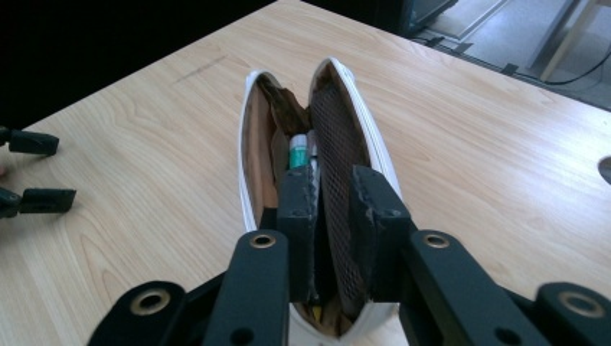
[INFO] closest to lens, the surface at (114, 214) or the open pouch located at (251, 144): The open pouch located at (251, 144)
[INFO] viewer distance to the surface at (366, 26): 49 centimeters
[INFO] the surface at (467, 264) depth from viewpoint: 6 centimeters
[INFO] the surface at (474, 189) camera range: 29 centimeters
